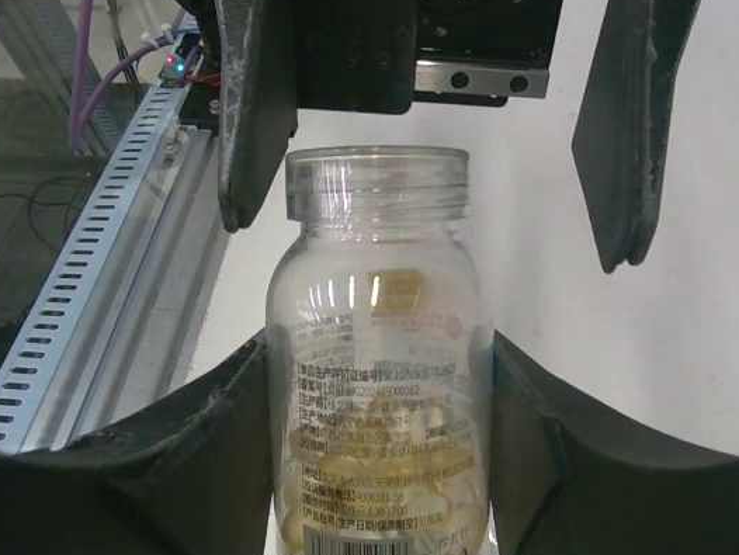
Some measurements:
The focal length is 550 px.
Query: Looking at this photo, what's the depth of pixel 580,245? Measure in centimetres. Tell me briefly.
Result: I'd say 40.1cm.
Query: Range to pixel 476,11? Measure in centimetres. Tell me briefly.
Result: It's about 17.4cm away.
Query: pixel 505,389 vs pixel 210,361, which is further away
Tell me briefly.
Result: Pixel 210,361 sits farther back.
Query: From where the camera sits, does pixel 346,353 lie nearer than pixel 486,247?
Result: yes
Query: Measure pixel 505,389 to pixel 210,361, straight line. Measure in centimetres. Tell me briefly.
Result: Close to 28.2cm.
